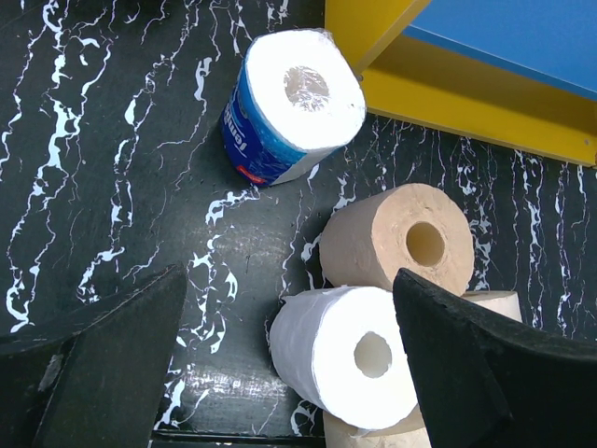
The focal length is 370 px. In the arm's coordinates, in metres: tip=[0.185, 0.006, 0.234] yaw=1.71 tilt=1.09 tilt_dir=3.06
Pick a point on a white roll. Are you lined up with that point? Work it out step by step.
White roll: pixel (345, 359)
Going straight down, the gripper lands at: (201, 283)
Gap right in the picture ≈ 0.096 m
Gap up in the picture ≈ -0.059 m
Picture right, in the arm's axes = (cos(yaw), sin(yaw)) = (cos(1.71), sin(1.71)) = (-0.139, 0.990)
Picture up, in the arm's axes = (-sin(yaw), cos(yaw)) = (-0.990, -0.139)
Move = gap right * picture right + gap up * picture up = 0.096 * (-0.139, 0.990) + (-0.059) * (-0.990, -0.139) = (0.045, 0.103) m
Goal = tip + move = (0.185, 0.006) + (0.045, 0.103) = (0.230, 0.109) m
Length of the move = sqrt(0.045^2 + 0.103^2) = 0.112 m
Lined up (within 0.02 m)? 0.112 >= 0.02, so no
